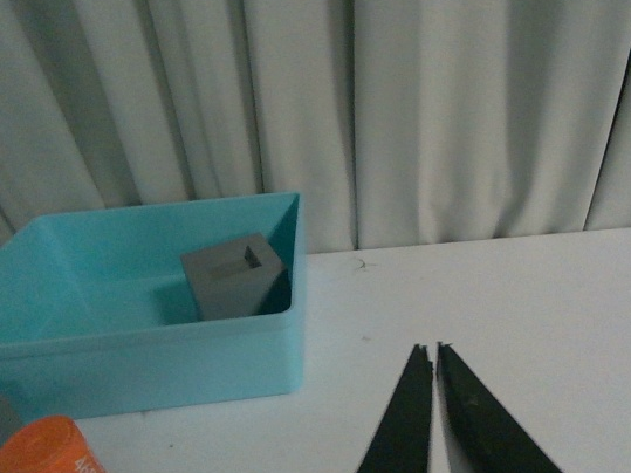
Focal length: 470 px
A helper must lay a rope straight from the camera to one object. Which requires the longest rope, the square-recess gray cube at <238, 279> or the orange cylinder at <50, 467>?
the square-recess gray cube
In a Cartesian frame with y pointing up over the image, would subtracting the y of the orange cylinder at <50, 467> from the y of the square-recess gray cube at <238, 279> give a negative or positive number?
positive
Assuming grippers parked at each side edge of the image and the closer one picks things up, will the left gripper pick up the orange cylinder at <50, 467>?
yes
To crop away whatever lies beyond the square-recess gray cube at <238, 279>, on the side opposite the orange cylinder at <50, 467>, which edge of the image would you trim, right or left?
right
